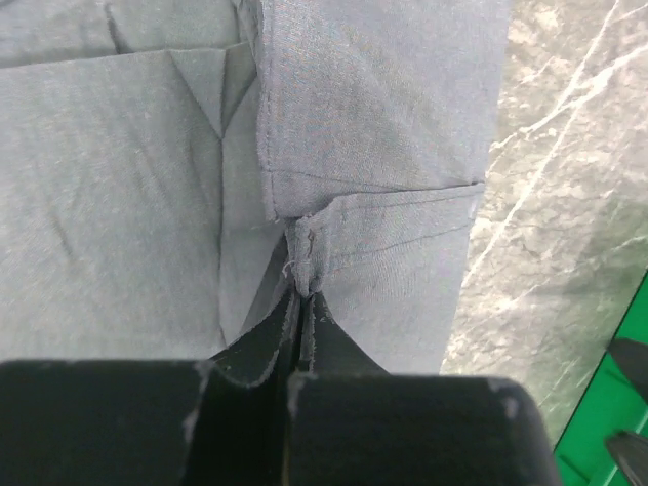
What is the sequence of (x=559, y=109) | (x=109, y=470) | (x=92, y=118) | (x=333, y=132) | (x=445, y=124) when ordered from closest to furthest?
1. (x=109, y=470)
2. (x=92, y=118)
3. (x=333, y=132)
4. (x=445, y=124)
5. (x=559, y=109)

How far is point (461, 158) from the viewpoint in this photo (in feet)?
0.75

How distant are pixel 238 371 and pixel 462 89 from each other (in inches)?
7.85

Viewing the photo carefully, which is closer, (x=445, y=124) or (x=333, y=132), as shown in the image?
(x=333, y=132)

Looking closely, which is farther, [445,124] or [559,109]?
[559,109]

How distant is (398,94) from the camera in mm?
192

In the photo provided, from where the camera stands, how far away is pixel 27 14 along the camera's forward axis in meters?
0.14

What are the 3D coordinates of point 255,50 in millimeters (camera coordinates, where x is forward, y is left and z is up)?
(167, 28, 80)

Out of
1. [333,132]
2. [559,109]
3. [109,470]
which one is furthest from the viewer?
[559,109]

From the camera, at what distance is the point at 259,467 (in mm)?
60

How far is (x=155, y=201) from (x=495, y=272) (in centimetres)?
26.0

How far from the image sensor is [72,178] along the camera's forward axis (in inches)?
6.22

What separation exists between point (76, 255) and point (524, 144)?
0.928 feet

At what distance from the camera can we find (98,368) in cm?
3.4

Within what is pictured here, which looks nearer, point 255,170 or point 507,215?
point 255,170

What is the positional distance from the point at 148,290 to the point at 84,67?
3.80 inches

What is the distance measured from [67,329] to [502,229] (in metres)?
0.29

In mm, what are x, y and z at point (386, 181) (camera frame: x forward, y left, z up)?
(199, -31, 30)

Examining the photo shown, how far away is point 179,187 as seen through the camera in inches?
7.09

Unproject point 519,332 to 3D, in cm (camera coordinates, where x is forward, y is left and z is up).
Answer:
(36.7, -18.0, -8.3)

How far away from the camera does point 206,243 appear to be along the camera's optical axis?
192 mm

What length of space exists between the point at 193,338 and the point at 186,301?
0.91 inches

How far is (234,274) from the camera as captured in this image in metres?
0.20
